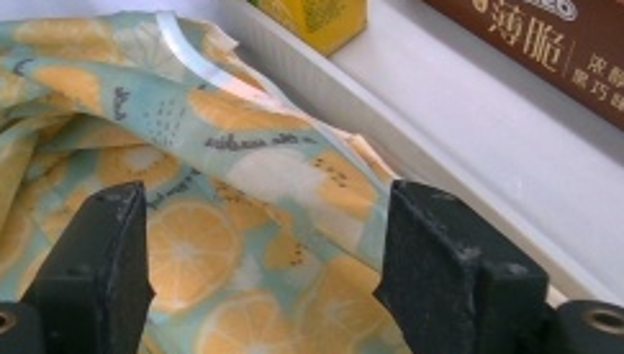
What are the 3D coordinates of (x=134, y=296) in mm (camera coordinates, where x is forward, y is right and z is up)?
(86, -28, -19)

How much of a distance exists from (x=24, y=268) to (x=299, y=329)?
134 millimetres

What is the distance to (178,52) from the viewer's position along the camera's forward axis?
21.6 cm

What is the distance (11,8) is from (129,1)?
0.091 metres

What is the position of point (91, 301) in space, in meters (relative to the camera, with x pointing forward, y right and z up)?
(0.068, -0.029, -0.016)

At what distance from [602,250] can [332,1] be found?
0.499 ft

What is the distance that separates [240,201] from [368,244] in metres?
0.109

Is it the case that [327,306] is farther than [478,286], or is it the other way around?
[327,306]

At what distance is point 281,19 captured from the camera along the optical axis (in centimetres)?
27.8

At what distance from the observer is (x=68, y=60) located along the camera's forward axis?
8.12 inches

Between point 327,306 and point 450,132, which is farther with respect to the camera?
point 450,132

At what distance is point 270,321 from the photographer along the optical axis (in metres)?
0.214

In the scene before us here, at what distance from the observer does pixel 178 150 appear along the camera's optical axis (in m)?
0.174

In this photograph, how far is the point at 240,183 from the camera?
0.535 feet

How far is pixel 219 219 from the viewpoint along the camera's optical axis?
244mm

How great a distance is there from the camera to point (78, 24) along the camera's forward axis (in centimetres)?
22.6

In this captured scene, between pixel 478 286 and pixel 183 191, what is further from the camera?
pixel 183 191

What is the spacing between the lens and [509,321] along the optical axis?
0.077 metres

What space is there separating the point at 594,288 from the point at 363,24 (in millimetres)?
172

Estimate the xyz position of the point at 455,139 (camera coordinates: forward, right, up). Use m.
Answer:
(0.253, 0.061, 0.016)

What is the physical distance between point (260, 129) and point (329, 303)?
0.065m

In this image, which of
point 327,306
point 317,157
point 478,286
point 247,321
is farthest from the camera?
point 247,321

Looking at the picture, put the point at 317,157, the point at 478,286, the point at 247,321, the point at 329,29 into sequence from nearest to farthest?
the point at 478,286, the point at 317,157, the point at 247,321, the point at 329,29
